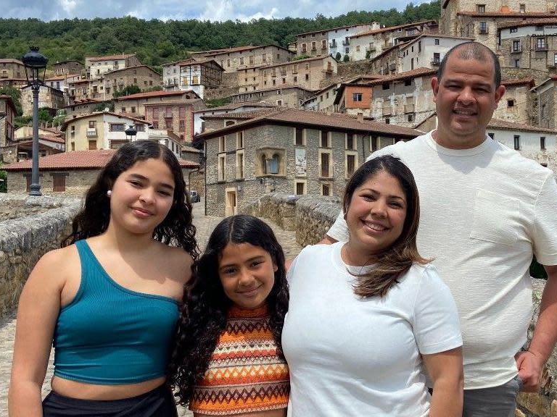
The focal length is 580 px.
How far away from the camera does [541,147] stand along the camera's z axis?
148 feet

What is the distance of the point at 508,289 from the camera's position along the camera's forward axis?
2118 millimetres

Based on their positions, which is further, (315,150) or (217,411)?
(315,150)

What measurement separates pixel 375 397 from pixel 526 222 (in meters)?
0.91

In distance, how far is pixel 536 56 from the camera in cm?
5998

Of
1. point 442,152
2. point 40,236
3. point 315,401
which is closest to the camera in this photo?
point 315,401

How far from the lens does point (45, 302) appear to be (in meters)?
1.81

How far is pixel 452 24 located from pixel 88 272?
254 ft

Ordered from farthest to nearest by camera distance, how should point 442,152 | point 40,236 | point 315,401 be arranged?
point 40,236
point 442,152
point 315,401

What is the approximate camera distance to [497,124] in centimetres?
4393

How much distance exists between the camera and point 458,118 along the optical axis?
7.28ft

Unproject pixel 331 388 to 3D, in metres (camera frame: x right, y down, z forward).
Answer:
(0.17, 0.56, 1.80)

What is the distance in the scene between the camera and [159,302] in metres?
1.94

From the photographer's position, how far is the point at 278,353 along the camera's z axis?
203 cm

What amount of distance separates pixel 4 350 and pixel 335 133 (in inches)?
1216

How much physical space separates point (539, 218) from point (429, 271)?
25.0 inches

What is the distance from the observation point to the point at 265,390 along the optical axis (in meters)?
2.01

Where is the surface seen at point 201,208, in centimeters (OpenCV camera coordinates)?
(-560, -3, 4185)

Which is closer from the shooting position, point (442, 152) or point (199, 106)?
point (442, 152)

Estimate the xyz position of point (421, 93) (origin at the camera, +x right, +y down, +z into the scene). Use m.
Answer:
(12.51, -10.10, 50.50)

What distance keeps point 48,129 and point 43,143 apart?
14.3 m

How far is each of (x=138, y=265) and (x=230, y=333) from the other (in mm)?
405
